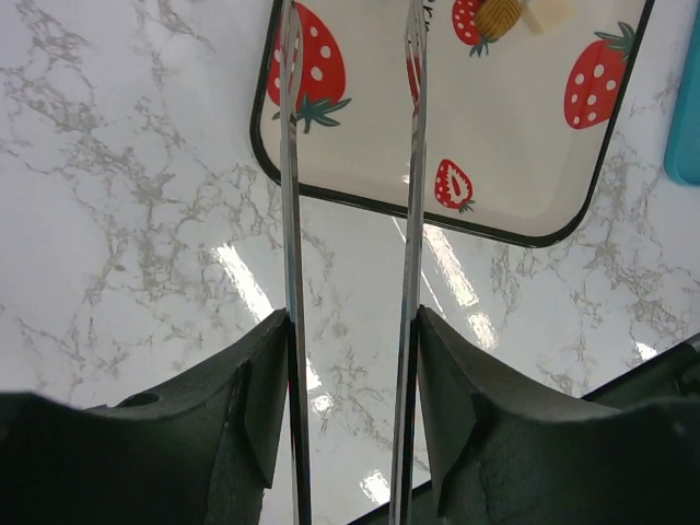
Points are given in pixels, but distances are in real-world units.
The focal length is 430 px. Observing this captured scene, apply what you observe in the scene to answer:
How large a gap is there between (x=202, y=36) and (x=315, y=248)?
17.2cm

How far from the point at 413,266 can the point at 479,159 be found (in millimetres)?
98

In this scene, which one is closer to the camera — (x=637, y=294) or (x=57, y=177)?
(x=57, y=177)

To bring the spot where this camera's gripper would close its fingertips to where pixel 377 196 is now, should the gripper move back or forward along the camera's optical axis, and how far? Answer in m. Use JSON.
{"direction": "forward", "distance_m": 0.181}

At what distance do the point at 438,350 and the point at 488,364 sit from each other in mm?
17

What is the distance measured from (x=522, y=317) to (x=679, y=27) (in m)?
0.259

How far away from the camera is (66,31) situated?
291 mm

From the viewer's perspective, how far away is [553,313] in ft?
1.213

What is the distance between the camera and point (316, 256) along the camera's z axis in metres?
0.339

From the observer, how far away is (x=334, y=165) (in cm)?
32.3

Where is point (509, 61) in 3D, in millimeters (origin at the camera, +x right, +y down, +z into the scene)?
(116, -153, 322)

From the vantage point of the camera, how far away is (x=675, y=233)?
367 millimetres

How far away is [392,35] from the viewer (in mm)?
310

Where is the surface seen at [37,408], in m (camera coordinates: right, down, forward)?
(-0.027, 0.012, 0.036)

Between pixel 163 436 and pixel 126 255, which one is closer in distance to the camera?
pixel 163 436

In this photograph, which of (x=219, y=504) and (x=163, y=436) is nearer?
(x=163, y=436)

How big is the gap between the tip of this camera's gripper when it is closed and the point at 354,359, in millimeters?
218

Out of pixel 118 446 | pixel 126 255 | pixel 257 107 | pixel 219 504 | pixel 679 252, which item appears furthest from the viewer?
pixel 679 252

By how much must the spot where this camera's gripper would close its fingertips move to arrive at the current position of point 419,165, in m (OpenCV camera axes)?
(0.050, -0.094, 0.179)

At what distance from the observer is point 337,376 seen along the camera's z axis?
1.182ft

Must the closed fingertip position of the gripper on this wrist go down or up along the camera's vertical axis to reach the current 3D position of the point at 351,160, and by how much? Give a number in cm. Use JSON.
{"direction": "up", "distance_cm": 9.7}

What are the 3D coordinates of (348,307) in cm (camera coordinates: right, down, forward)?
(-0.6, 3.6, 34.9)

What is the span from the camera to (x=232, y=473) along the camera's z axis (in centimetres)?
7.9

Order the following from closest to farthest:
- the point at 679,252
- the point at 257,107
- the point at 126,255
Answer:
the point at 257,107 → the point at 126,255 → the point at 679,252

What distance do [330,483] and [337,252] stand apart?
209mm

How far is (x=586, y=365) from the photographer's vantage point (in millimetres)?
383

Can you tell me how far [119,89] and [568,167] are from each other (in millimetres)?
344
